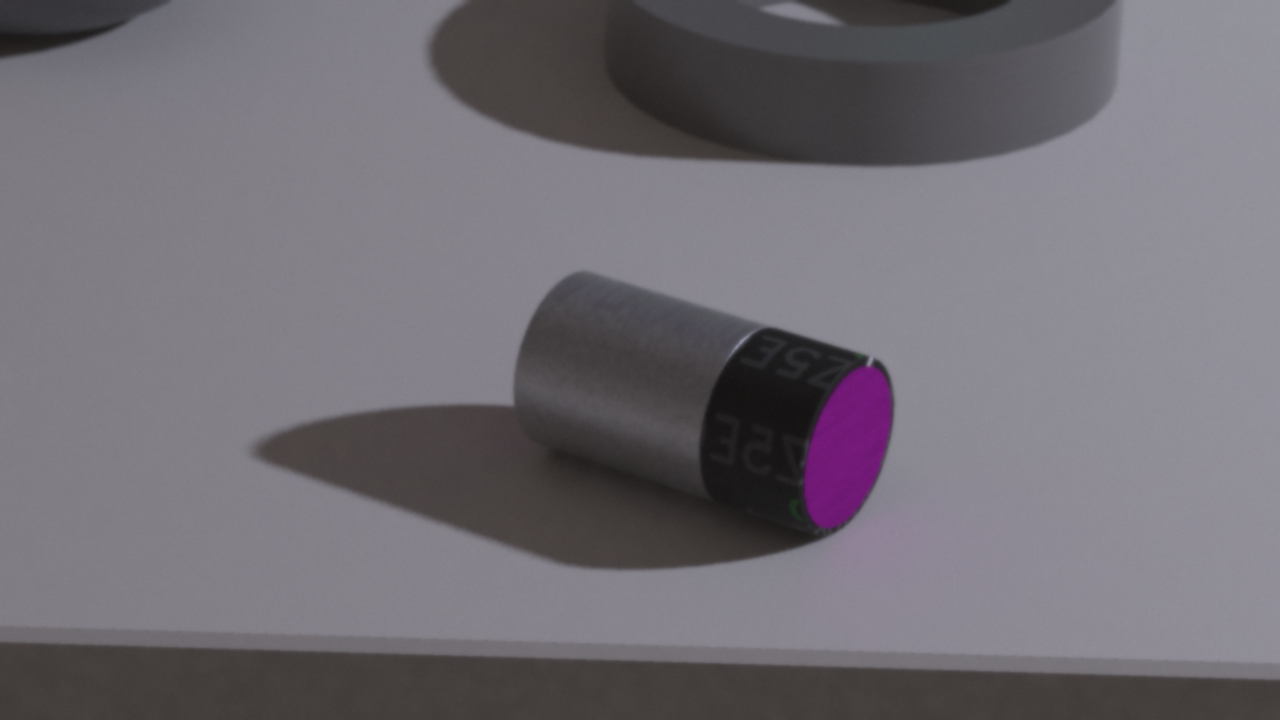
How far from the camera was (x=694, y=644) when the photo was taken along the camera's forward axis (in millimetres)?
707

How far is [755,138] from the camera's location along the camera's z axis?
35.01 inches

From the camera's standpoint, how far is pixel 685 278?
83.5cm

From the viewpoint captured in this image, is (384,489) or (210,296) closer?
(384,489)

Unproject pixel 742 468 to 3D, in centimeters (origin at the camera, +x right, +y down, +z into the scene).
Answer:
(1.8, 1.9, 73.0)

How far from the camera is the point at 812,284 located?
83.4 cm

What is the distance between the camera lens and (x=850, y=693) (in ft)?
2.323

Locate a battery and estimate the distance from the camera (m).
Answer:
(704, 401), 0.733 m

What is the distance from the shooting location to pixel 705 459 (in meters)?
0.735

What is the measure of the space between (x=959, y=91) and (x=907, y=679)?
208mm

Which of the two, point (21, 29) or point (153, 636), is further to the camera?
point (21, 29)

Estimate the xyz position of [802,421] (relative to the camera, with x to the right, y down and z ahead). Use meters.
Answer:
(0.028, 0.011, 0.723)

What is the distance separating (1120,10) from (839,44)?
0.072 meters

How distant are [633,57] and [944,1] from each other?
93mm

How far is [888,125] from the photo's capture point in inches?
34.71

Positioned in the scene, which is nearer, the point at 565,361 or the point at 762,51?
the point at 565,361

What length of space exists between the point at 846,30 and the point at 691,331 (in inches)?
6.55

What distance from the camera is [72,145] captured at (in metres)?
0.888
